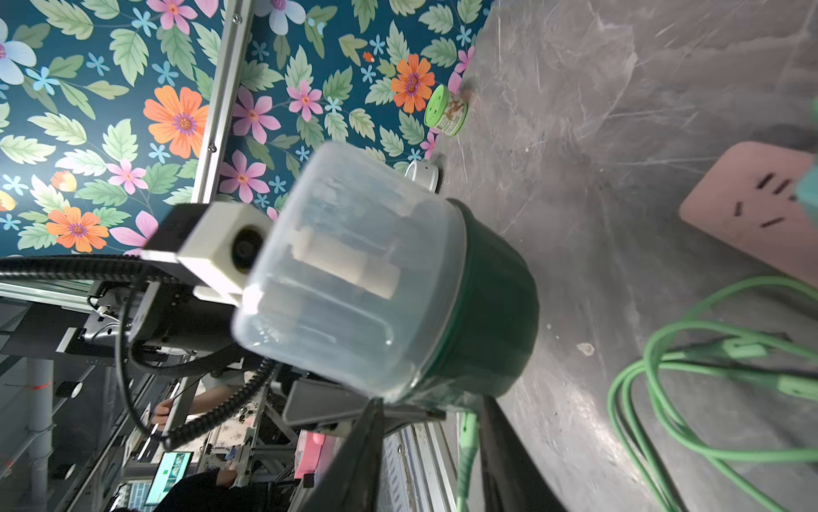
* **alignment offset from the tool axis to the pink power strip:** 15.5 centimetres to the right; 4.3 centimetres up.
* **fingertips to the pink power strip along approach axis:** 7.2 centimetres.
